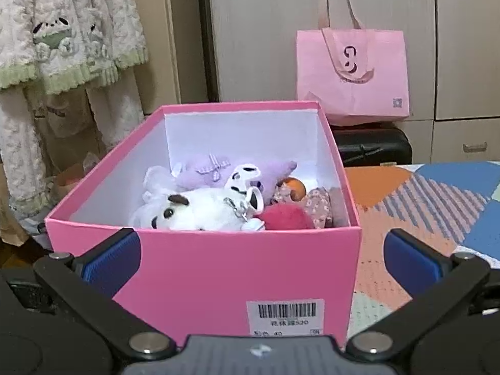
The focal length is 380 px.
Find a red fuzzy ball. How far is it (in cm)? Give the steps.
Pixel: (284, 216)
Opposite edges: (258, 217), (308, 215)
Size in the image = √((308 - 258)² + (217 - 215)²) = 50 px
Actual size ≈ 4.2 cm
Distance from the camera = focal length · actual size / size in the image = 380 · 4.2 / 50 = 31.9 cm
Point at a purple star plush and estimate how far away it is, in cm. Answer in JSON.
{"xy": [213, 170], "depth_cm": 39.2}
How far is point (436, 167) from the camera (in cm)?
52.2
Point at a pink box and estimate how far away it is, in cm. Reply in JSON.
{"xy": [213, 277], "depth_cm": 22.6}
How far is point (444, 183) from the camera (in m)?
0.474
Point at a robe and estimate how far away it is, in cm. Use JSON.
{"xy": [55, 7], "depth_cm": 84.8}
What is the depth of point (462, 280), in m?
0.078
